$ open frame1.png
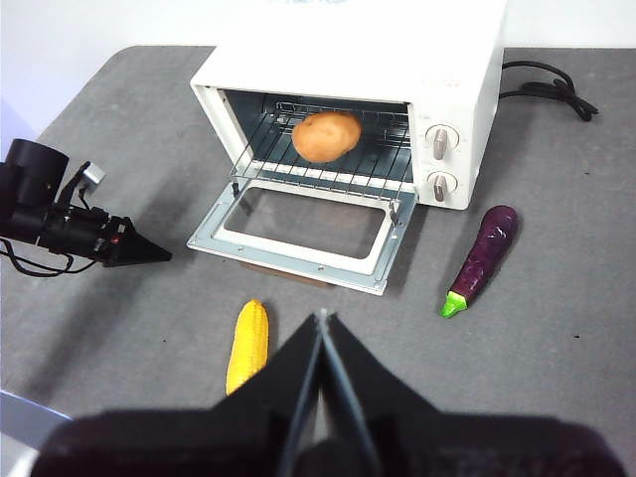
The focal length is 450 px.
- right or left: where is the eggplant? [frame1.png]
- Right
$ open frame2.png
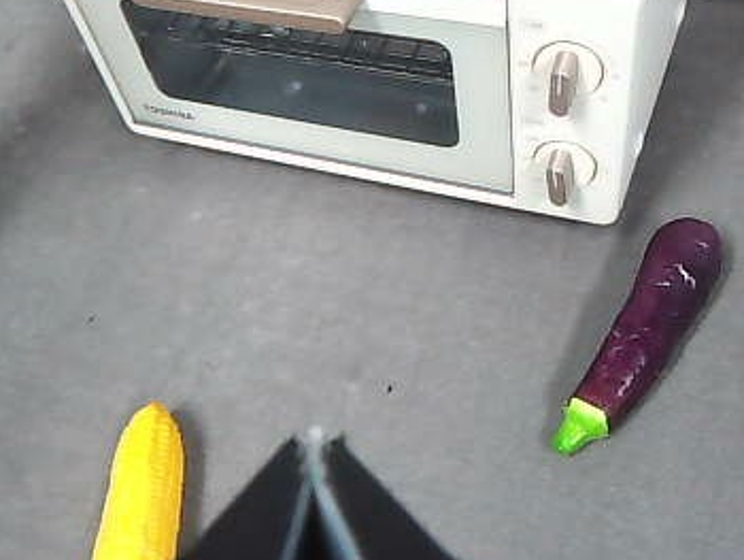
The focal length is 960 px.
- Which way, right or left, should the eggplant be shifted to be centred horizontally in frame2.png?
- Left
